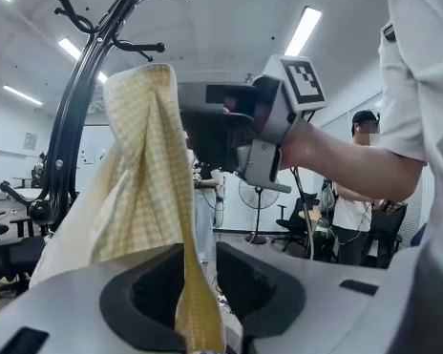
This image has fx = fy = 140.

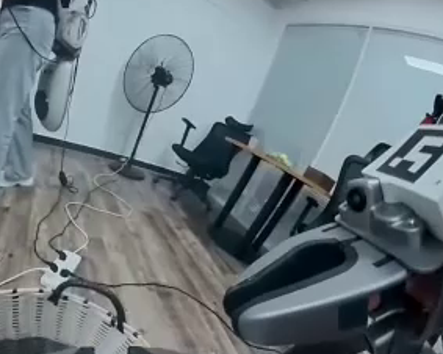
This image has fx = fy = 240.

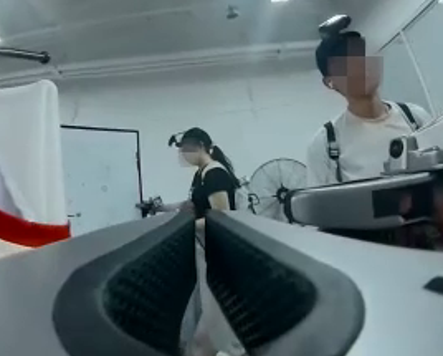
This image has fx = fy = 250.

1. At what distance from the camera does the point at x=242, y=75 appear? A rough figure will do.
3.4m
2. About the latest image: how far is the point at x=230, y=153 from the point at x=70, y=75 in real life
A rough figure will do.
2.3m
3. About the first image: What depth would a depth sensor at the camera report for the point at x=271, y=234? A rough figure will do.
3.2m
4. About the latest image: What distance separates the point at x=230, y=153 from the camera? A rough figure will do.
3.3m
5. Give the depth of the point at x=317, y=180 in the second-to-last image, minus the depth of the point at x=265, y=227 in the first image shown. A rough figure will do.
-1.4m
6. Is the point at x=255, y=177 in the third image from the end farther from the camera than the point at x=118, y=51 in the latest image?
no
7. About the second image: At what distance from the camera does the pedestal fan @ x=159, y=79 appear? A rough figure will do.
2.4m
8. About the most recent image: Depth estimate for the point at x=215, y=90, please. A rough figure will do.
3.4m
